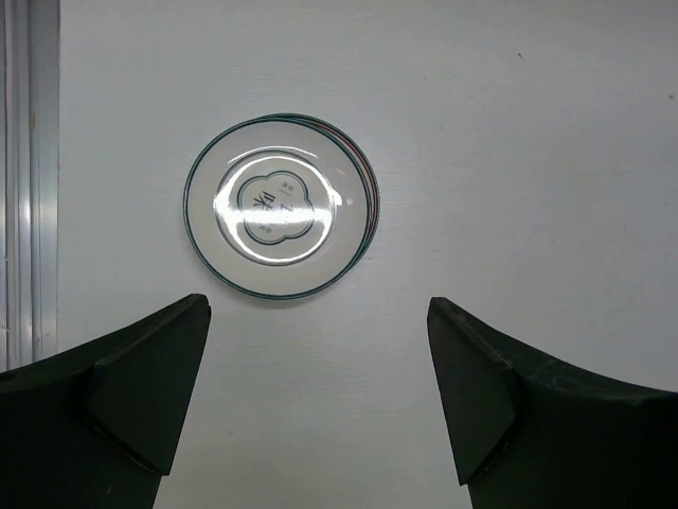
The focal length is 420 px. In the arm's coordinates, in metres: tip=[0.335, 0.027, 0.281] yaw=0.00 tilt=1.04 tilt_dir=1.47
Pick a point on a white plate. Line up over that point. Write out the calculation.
White plate: at (279, 217)
Where the gripper would land: (282, 315)
Error right in the picture ≈ -0.006 m
Error up in the picture ≈ 0.095 m
Picture right, in the arm's axes = (cos(yaw), sin(yaw)) = (cos(0.00), sin(0.00)) = (1.000, 0.000)
Picture up, in the arm's axes = (-sin(yaw), cos(yaw)) = (0.000, 1.000)
Move = error right * picture right + error up * picture up = -0.006 * (1.000, 0.000) + 0.095 * (0.000, 1.000) = (-0.006, 0.095) m
Goal = tip + move = (0.335, 0.027) + (-0.006, 0.095) = (0.329, 0.122) m
Length of the move = sqrt((-0.006)^2 + 0.095^2) = 0.095 m
Lined up before the move (within 0.02 m)? 0.095 >= 0.02, so no
